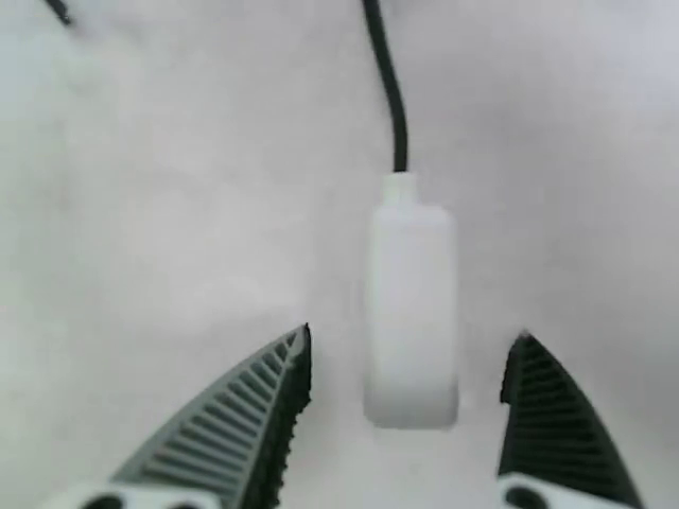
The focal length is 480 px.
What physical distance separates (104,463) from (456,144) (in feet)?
0.488

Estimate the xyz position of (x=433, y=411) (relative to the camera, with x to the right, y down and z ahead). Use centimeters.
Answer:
(2.3, 3.8, 11.5)

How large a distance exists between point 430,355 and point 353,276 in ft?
0.100

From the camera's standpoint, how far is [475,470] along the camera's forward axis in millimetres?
151

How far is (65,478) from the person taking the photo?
0.530 ft

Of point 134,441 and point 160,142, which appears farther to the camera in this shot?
point 134,441

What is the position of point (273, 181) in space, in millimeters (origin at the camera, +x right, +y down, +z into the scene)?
(-17, -19, 124)

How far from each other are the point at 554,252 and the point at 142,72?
0.373 feet

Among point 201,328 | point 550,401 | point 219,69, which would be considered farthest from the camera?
point 201,328

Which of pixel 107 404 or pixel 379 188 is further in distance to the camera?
pixel 107 404

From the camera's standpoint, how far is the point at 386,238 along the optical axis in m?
0.113

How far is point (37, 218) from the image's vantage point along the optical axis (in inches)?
5.16

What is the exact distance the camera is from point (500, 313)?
5.24 inches

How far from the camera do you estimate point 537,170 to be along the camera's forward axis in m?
0.120

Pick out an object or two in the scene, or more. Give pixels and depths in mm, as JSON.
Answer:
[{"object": "table", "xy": [159, 159], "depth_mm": 124}, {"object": "white plug", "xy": [412, 302], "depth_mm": 115}]

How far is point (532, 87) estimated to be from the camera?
0.372 feet

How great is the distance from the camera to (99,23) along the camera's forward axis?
114mm

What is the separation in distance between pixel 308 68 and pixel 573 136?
0.217 ft
